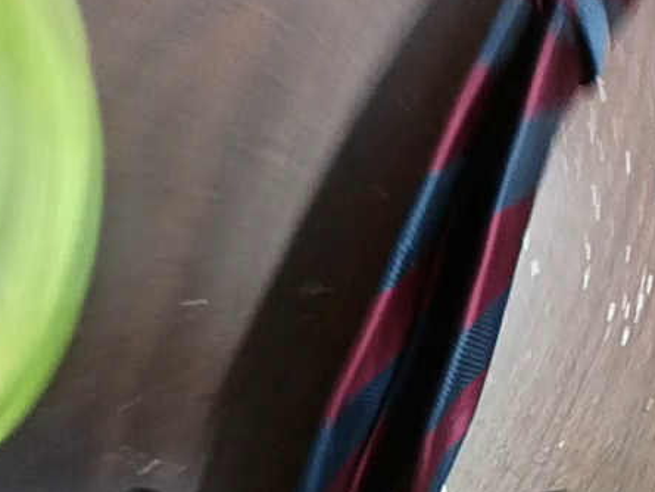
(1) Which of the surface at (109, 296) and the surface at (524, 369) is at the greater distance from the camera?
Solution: surface at (524, 369)
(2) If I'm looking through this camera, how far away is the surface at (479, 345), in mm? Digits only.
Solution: 139
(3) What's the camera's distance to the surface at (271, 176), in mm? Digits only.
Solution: 131
